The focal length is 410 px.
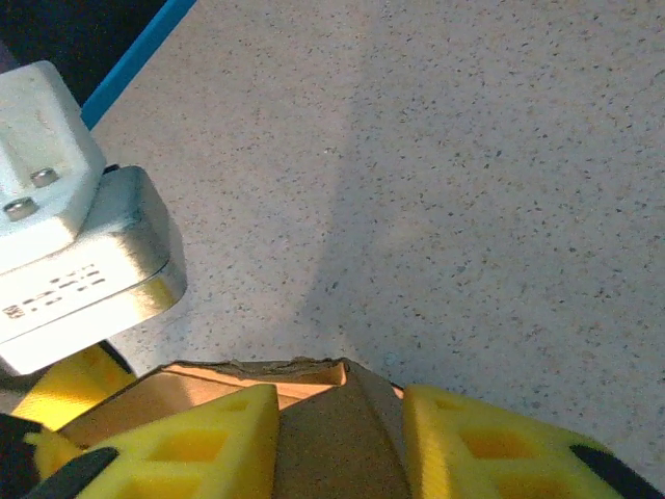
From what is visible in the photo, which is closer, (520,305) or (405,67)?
(520,305)

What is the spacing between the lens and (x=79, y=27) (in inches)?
19.44

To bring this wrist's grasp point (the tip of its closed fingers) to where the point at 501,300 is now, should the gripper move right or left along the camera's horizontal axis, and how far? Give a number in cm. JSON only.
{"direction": "right", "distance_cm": 9.7}

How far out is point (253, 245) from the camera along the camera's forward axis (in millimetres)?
326

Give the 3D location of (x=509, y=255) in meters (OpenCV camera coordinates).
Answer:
(0.106, 0.001, 0.245)

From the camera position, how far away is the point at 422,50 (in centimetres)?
32.7

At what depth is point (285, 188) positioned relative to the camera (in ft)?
1.094

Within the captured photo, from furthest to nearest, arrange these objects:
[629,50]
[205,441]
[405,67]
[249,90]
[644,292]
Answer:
[249,90]
[405,67]
[629,50]
[644,292]
[205,441]

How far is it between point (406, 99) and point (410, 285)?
151 millimetres

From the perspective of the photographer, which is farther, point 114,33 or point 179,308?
point 114,33

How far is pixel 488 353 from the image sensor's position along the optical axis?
23.1 centimetres

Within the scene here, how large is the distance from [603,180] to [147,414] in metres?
0.266

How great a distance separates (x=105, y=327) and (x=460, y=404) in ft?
0.266

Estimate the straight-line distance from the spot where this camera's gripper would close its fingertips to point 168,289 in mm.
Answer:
48

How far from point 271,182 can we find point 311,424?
26.8 cm

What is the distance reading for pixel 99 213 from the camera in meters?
0.087

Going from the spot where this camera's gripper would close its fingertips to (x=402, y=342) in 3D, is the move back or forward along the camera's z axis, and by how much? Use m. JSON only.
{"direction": "forward", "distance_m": 0.160}

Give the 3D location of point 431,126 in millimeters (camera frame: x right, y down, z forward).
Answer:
(72, -94, 299)

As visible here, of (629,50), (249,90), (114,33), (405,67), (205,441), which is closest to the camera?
(205,441)

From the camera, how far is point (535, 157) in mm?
260

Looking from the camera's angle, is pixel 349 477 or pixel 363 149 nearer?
pixel 349 477

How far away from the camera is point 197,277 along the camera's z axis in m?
0.338

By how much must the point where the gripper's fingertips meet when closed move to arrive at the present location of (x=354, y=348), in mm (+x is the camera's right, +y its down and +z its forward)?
(12, 27, 170)

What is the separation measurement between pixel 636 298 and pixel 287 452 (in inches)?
8.27

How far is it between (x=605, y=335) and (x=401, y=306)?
4.39 inches

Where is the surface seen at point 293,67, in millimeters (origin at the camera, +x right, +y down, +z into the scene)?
(-38, -176, 381)

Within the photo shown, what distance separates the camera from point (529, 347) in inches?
8.82
